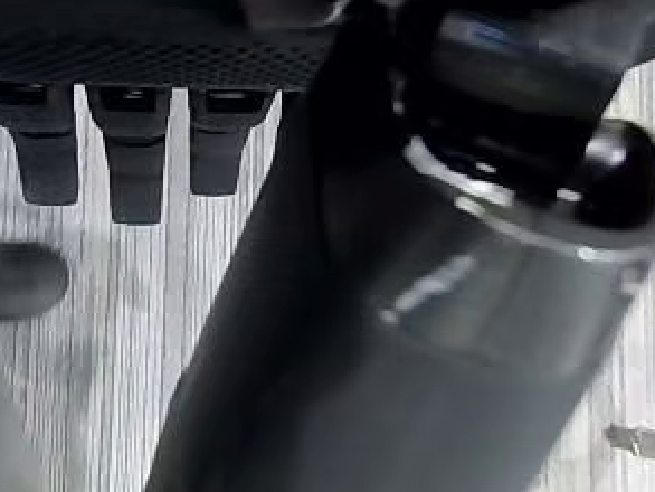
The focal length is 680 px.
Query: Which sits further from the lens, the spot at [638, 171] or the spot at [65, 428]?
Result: The spot at [65, 428]
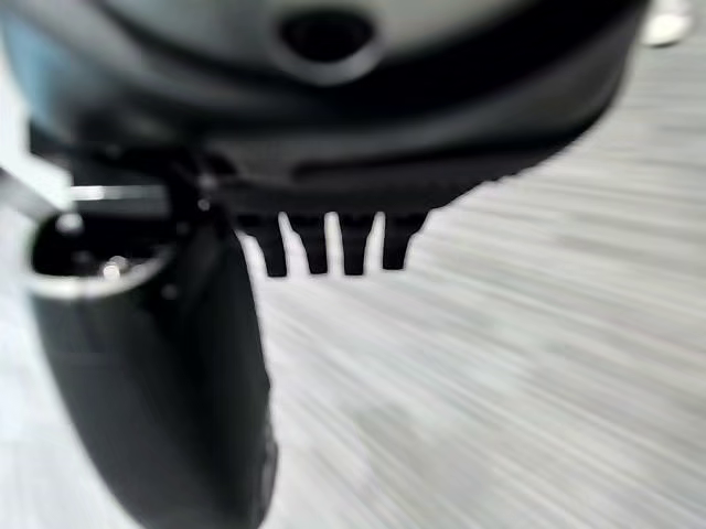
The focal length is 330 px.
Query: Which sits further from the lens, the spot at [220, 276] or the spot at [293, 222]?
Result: The spot at [293, 222]
